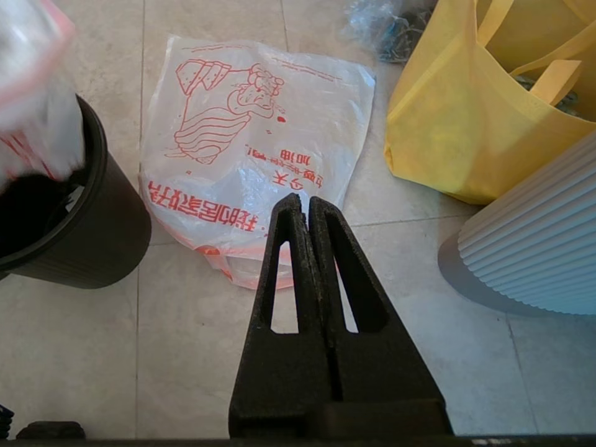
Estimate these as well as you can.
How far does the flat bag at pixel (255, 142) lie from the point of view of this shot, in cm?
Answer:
Maybe 59.2 cm.
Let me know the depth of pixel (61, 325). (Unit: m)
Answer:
Pixel (61, 325) sits about 0.610 m away.
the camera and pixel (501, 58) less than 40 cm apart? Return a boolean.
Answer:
False
